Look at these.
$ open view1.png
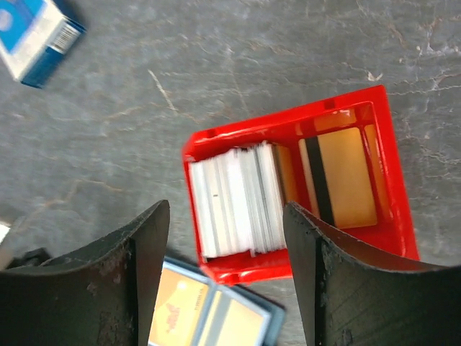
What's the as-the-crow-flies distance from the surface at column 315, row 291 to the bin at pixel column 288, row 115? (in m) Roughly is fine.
About 0.14 meters.
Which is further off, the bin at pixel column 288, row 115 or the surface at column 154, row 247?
The bin at pixel column 288, row 115.
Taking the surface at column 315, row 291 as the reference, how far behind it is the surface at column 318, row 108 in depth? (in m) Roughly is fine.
About 0.10 meters.
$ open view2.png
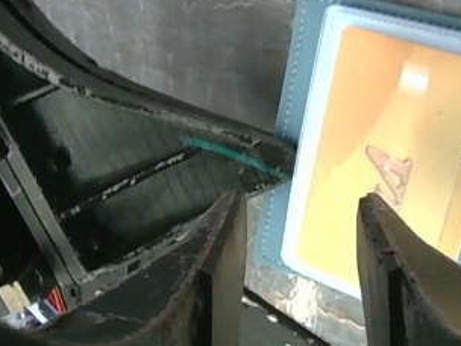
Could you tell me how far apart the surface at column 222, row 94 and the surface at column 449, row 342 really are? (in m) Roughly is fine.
About 0.21 meters.
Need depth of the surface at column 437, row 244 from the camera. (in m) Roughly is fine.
About 0.18 meters.
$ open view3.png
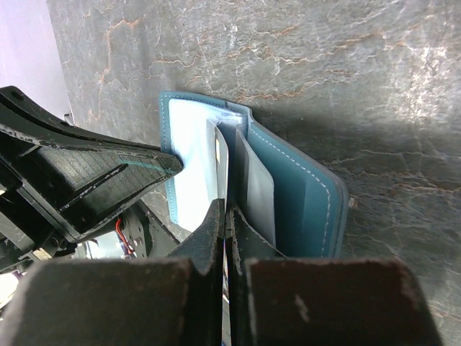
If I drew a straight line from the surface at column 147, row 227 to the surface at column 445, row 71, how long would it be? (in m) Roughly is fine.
About 0.30 meters.
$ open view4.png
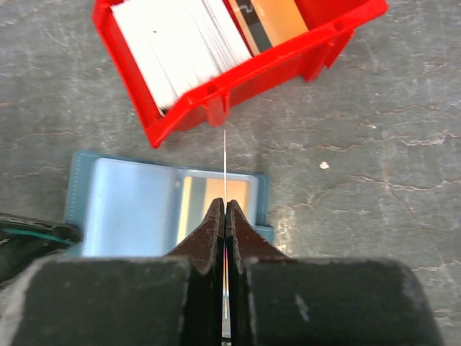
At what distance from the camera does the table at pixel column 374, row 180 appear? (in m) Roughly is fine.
About 0.24 meters.
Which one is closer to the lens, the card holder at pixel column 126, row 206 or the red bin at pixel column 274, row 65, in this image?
The red bin.
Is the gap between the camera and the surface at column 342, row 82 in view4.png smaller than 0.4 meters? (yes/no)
Yes.
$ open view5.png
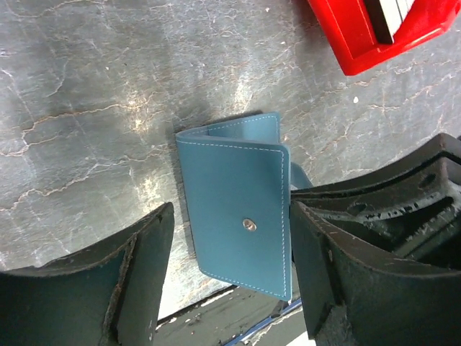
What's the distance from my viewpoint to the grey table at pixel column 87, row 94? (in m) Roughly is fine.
About 0.15 meters.
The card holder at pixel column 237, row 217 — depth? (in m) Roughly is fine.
About 0.17 meters.
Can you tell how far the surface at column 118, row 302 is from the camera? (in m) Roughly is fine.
About 0.08 meters.
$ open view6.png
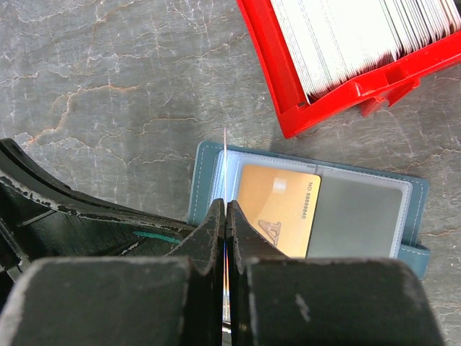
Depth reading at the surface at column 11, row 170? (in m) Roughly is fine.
About 0.12 meters.
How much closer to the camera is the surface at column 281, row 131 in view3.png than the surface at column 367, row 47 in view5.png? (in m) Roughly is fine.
0.07 meters.
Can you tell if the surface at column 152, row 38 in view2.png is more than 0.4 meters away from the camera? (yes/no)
No.
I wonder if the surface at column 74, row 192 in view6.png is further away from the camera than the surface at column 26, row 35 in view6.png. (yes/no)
No.
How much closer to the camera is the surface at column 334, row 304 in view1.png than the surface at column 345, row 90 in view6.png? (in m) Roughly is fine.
0.05 meters.
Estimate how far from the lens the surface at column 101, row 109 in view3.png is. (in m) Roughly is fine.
About 0.35 meters.
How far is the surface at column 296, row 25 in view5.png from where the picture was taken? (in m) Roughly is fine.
About 0.21 meters.
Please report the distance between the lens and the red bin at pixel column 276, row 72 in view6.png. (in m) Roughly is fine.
About 0.18 meters.
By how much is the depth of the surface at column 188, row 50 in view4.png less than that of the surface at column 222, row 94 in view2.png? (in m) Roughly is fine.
0.06 meters.
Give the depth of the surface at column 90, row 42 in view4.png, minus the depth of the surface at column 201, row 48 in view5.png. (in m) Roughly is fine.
0.08 meters.
